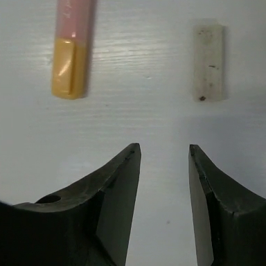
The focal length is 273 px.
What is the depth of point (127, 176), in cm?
11.9
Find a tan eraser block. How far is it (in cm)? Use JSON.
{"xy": [209, 63], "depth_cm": 19.2}
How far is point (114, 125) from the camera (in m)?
0.22
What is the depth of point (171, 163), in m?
0.22
